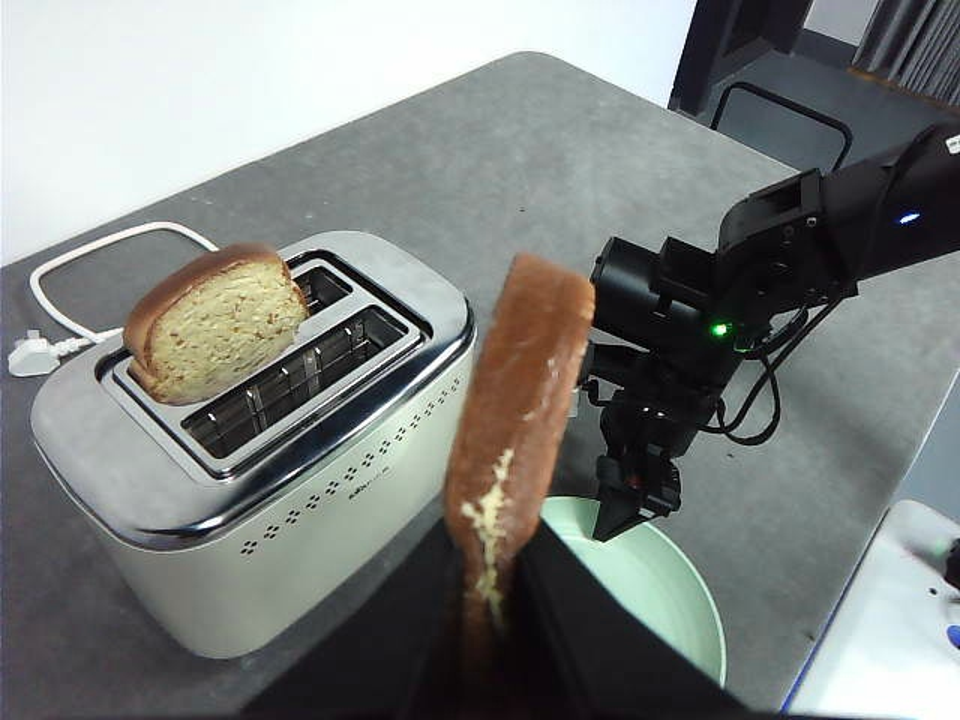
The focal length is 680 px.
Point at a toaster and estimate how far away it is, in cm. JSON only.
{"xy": [254, 495], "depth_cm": 34.8}
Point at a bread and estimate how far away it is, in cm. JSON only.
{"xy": [516, 422], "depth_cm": 9.6}
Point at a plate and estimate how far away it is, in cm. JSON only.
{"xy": [668, 579], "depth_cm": 52.5}
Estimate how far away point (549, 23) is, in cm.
118.6
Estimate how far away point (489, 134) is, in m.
0.970
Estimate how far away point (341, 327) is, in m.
0.441
